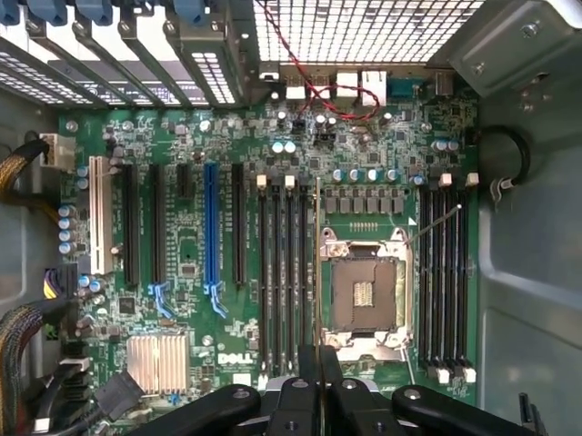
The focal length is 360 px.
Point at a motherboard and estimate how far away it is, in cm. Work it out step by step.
Pixel: (209, 249)
Endpoints: (78, 273), (476, 252)
Apparent size = sqrt((476 - 78)**2 + (273 - 252)**2) = 399 px
Real size ~ 31.0 cm
Depth = focal length * real size / apparent size = 360 * 31.0 / 399 = 28.0 cm
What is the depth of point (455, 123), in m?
0.280
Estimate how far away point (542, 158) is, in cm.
21.6
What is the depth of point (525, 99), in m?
0.223
